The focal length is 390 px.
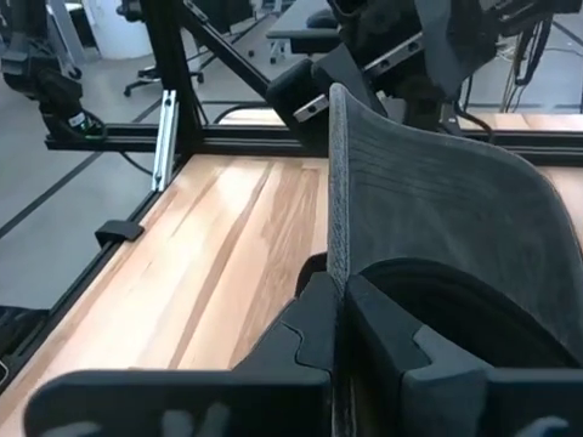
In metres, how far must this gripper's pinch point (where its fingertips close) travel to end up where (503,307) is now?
0.092

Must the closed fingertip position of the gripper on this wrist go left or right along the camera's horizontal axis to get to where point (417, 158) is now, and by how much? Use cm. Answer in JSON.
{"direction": "right", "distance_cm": 4.4}

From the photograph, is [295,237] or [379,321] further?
[295,237]

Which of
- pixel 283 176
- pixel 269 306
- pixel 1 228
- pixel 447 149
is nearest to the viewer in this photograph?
pixel 447 149

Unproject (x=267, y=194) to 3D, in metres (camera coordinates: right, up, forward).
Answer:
(-0.032, 0.032, 0.542)

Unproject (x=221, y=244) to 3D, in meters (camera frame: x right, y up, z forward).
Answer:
(-0.082, -0.031, 0.466)

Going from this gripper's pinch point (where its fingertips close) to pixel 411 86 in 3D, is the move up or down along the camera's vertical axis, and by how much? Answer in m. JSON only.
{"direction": "up", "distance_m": 0.102}

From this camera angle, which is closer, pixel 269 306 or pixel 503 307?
pixel 503 307

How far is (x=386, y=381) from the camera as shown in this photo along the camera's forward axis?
0.217 feet

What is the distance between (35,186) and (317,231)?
2.319 m

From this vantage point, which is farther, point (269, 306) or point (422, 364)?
point (269, 306)

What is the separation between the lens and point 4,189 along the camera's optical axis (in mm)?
2258

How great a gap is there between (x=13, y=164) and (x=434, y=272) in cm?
296.3

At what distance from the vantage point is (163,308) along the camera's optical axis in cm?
39.6

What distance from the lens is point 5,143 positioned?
2.745m

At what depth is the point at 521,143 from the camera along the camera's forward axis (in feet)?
1.865

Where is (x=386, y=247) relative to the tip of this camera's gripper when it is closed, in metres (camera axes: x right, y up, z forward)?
(0.025, 0.008, 0.049)

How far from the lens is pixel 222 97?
3015 millimetres

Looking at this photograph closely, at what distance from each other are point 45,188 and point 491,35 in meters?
2.480

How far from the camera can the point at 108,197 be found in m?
2.093

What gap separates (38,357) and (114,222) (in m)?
0.187

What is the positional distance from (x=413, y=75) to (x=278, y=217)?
28.7cm

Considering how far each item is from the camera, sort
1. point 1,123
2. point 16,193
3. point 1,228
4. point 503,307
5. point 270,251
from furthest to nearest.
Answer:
1. point 1,123
2. point 16,193
3. point 1,228
4. point 270,251
5. point 503,307

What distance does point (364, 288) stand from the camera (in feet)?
0.307

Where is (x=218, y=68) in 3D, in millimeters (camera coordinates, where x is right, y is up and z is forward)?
(-661, 1355, 3583)

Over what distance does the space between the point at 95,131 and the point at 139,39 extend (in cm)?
338.7

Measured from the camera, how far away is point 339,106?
153mm
